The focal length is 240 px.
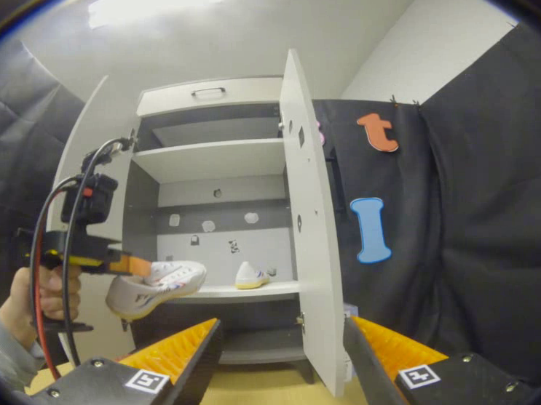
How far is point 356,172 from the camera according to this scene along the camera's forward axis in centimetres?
100.9

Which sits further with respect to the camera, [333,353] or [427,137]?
[427,137]

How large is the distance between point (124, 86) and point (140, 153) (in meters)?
0.260

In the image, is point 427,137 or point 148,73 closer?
point 427,137

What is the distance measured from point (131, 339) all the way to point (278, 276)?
544 millimetres

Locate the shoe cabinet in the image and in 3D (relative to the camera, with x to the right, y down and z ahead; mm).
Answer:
(214, 95), at (-188, -410, 693)

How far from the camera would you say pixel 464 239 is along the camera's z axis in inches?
30.80

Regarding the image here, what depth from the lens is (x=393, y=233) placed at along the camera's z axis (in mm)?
923

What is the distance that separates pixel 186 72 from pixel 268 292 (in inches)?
87.63

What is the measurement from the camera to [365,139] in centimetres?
106.0

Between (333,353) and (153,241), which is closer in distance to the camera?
(333,353)

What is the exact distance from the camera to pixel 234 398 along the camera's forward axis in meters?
0.350

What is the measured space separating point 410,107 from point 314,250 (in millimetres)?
1302

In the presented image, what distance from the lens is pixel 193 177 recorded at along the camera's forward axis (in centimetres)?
88.3

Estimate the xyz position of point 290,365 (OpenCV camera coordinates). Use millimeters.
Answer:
(56, 551, 536)

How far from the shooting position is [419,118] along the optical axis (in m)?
1.085

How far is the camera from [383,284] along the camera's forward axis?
862mm

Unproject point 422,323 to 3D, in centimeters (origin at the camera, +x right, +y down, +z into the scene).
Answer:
(77.3, 67.4, 84.2)
